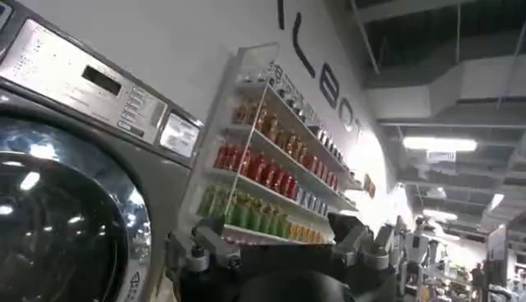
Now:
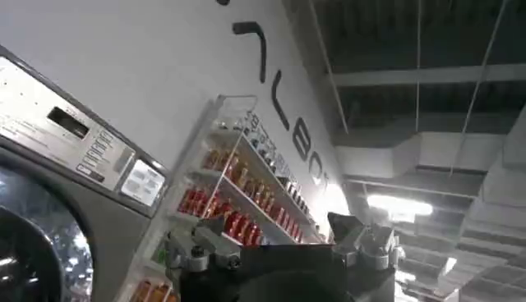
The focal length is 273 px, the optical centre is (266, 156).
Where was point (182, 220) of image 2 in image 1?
[219, 175]
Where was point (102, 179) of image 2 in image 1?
[142, 133]
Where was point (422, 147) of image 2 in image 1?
[465, 78]
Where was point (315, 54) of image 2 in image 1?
out of view
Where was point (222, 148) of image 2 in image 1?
[249, 103]
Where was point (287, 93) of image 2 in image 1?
[309, 37]
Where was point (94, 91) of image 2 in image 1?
[118, 59]
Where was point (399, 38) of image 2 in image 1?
out of view
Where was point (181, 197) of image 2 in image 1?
[215, 154]
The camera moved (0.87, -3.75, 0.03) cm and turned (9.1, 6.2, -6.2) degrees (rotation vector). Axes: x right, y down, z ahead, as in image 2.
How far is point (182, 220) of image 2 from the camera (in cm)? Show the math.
Match in image 1: (219, 175)
Lens distortion: small
With the camera's turn undone = (219, 175) rotated by (-9.1, -6.2, 6.2) degrees = (182, 213)
Shift in y = 213 − 220 = -7 px, too small to triangulate
Depth ≈ 173.7 cm
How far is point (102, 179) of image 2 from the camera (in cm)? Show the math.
Match in image 1: (142, 133)
Lens distortion: small
With the camera's turn undone = (142, 133) rotated by (-9.1, -6.2, 6.2) degrees = (106, 161)
Shift in y = 161 − 179 = -18 px
Pixels from centre = 161 − 156 = 5 px
Depth = (focal length × move down − pixels from centre × move ahead) / shift = (273 × (-3.75) − 5 × 0.03) / (-18) = (-1023.75 − 0.15) / (-18) = -1023.9 / (-18) = 56.9 cm
